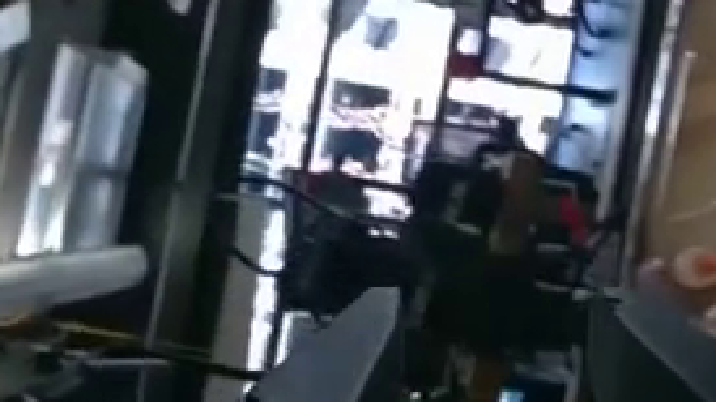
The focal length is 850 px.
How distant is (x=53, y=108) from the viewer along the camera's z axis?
315.6 cm

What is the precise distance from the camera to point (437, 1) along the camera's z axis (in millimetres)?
3865

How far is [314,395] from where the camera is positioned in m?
0.076

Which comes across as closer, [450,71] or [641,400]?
[641,400]

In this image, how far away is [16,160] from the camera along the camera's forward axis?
119.57 inches

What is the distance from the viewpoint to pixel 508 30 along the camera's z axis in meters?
3.809

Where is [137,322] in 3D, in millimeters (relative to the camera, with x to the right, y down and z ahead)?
(-902, 501, 3608)

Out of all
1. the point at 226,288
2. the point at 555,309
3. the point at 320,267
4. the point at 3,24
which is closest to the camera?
the point at 320,267

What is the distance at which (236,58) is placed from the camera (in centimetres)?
385.3

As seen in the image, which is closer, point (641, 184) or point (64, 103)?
point (641, 184)

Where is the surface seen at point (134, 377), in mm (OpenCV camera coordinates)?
(-778, 621, 3078)

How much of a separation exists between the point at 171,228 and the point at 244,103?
24.88 inches

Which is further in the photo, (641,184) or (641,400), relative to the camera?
(641,184)

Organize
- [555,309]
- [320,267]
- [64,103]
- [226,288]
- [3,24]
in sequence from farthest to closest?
[226,288], [64,103], [3,24], [555,309], [320,267]

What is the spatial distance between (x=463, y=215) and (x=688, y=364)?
0.504 metres

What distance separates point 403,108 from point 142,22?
1.223 m

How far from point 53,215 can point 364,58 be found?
4.854ft

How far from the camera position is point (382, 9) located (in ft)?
12.689

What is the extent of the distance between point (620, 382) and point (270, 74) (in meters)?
3.810

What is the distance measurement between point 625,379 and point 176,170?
3760 mm

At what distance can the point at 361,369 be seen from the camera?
0.081 metres

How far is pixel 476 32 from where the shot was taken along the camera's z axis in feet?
12.539

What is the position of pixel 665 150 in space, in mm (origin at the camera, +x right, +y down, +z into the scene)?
(256, -42, 685)
